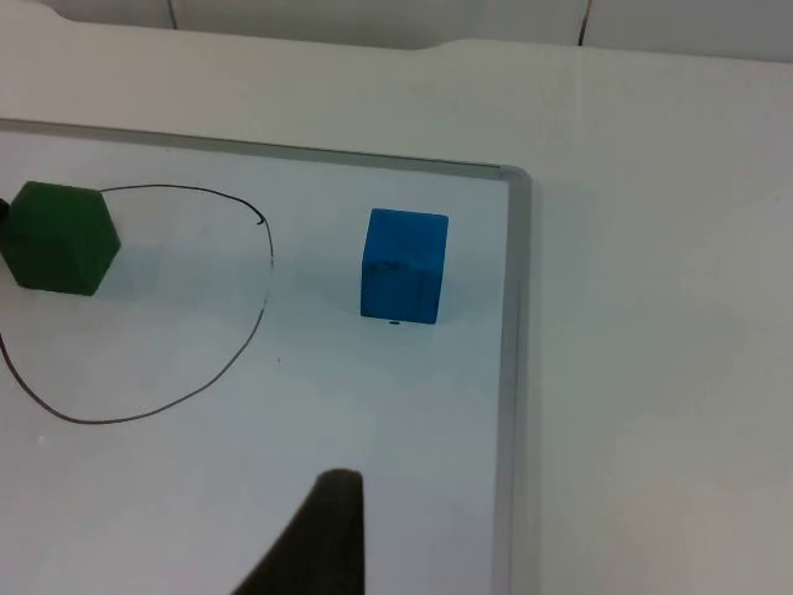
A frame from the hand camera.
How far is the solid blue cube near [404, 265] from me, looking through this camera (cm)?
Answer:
44.5
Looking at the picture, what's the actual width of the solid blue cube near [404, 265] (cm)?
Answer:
4.8
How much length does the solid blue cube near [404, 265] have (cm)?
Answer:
7.1
